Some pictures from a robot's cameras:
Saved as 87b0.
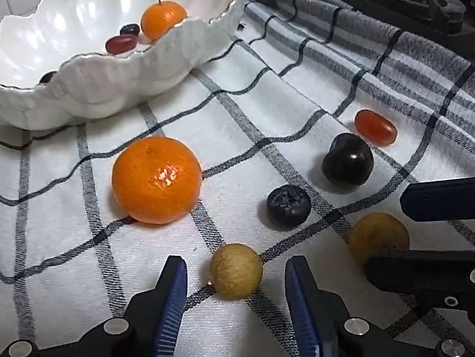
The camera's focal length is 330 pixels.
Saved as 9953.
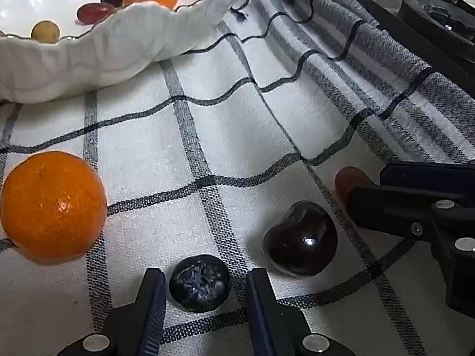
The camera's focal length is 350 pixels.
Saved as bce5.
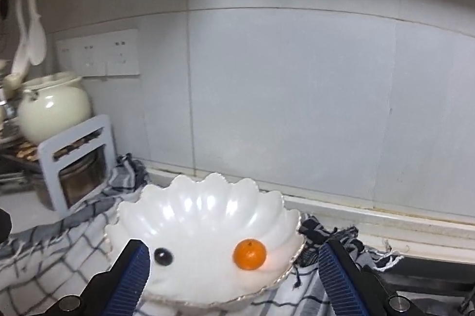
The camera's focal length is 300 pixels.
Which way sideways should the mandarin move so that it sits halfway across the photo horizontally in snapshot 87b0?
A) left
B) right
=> B)
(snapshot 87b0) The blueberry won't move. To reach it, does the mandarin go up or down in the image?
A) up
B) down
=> B)
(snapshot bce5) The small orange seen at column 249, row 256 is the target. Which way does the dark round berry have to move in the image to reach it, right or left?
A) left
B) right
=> B)
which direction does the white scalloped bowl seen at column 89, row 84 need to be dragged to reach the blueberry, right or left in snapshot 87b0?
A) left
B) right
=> B)
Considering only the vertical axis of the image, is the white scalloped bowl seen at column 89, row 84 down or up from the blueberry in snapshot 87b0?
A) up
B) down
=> A)
